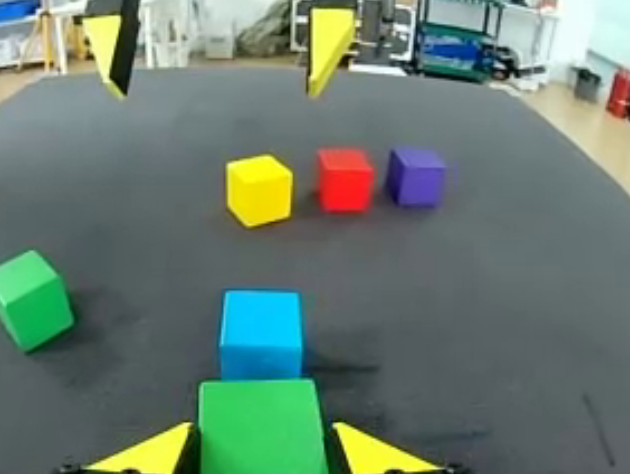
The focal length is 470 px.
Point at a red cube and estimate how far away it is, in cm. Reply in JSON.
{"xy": [347, 175], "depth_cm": 28.8}
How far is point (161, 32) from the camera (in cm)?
271.8
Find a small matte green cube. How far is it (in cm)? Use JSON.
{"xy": [25, 287], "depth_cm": 18.6}
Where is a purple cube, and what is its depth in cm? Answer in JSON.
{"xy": [416, 173], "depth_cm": 29.7}
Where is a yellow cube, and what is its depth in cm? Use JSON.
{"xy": [258, 184], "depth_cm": 27.4}
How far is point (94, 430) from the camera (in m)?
0.16
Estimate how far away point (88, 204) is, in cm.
29.8
